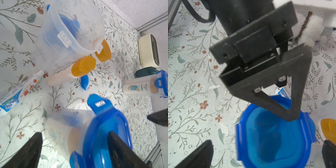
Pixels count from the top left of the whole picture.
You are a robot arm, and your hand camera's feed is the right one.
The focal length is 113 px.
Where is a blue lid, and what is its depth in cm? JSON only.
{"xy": [273, 152], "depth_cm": 12.7}
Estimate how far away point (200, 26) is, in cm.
35.6
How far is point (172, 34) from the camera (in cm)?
32.6
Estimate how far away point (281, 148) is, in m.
0.130
